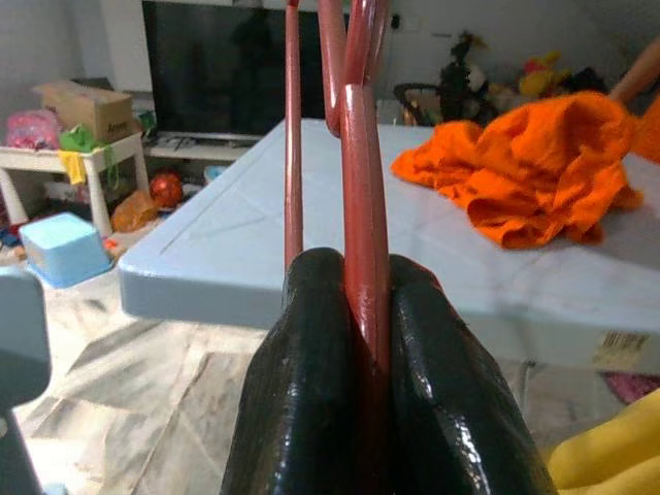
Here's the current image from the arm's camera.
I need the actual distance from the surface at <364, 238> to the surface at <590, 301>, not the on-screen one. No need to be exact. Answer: 33 cm.
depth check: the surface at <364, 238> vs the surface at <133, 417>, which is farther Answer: The surface at <133, 417>.
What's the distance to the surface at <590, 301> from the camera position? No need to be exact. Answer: 34 cm.
